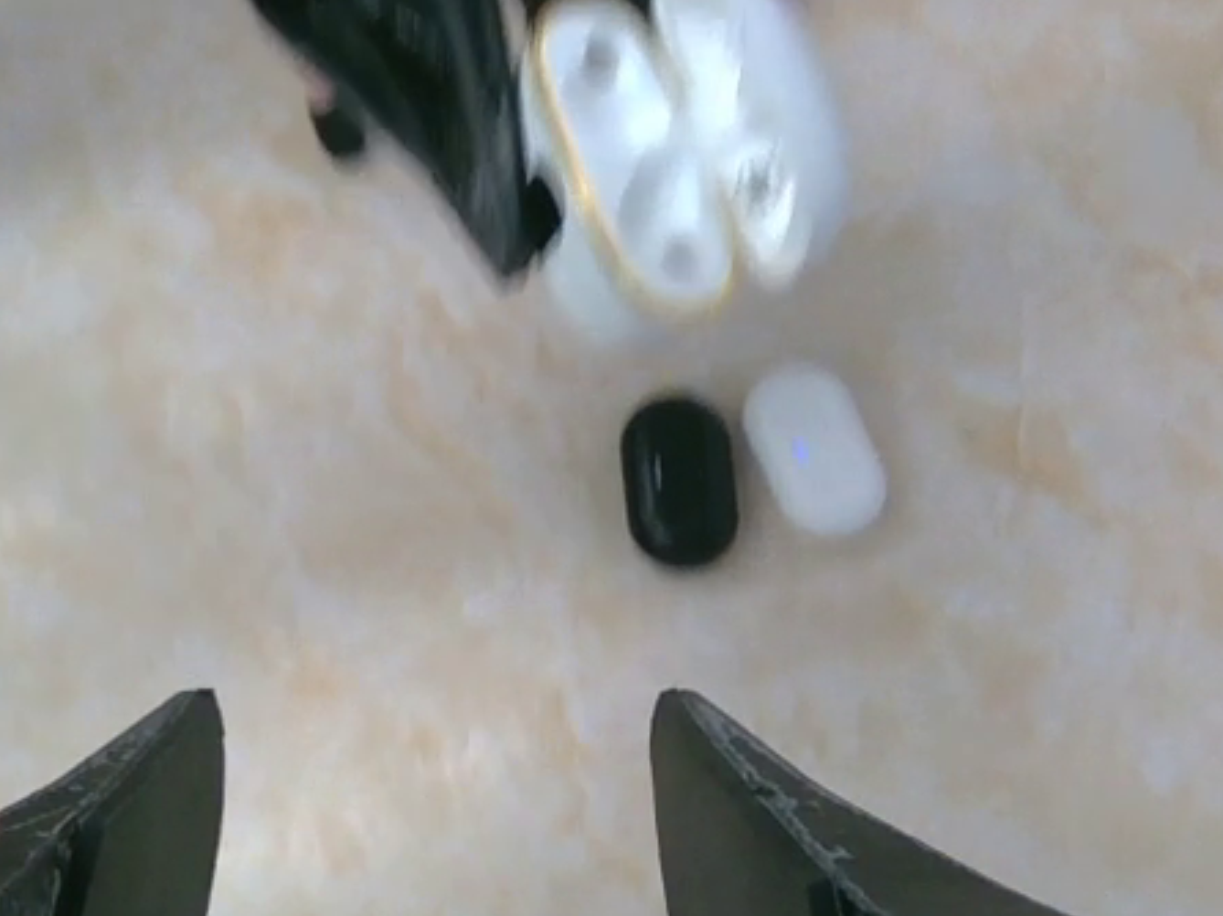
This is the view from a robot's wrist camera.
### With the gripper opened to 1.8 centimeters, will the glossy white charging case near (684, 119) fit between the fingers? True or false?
False

